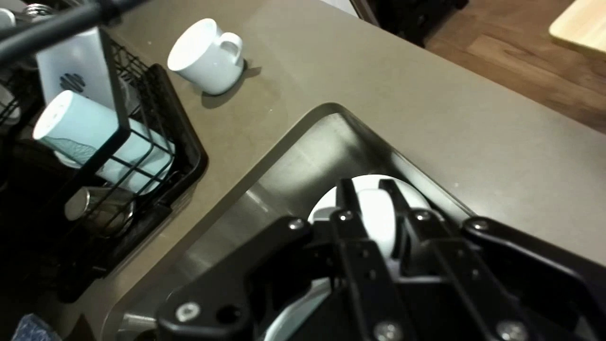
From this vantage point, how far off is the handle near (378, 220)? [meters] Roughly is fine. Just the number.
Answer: 0.14
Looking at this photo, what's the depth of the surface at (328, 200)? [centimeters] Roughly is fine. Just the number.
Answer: 43
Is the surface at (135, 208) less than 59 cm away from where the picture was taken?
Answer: yes
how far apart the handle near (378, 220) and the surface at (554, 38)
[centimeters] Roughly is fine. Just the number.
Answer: 52
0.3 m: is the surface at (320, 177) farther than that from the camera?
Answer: yes
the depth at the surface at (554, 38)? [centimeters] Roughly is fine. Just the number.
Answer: 49
